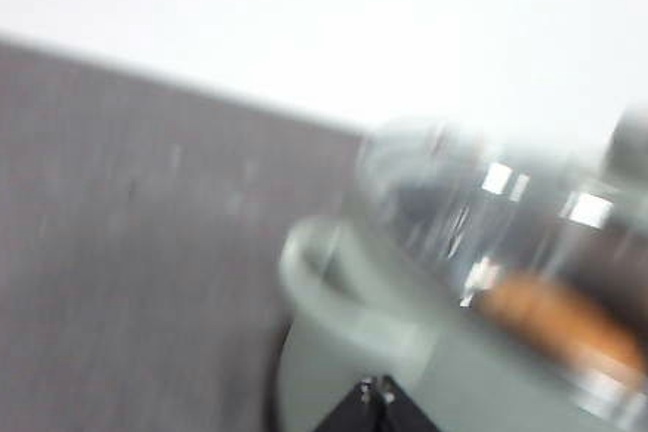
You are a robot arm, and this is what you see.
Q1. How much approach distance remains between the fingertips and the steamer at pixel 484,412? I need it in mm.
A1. 84 millimeters.

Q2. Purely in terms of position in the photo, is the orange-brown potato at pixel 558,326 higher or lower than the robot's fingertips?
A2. Higher.

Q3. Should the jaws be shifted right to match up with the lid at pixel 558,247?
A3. Yes.

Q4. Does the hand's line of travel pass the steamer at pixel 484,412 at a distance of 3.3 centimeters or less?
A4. No.

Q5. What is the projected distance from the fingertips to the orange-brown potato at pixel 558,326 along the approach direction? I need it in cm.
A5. 20.3 centimeters.

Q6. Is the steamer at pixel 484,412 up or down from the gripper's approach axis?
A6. Down.

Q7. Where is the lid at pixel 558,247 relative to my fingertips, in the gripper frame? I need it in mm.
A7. Right: 100 millimeters; down: 50 millimeters; forward: 235 millimeters.

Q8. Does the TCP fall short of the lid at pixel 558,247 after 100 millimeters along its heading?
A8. Yes.

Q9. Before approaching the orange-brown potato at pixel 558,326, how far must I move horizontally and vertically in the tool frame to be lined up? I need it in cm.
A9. Right: 9.5 centimeters; down: 8.2 centimeters.

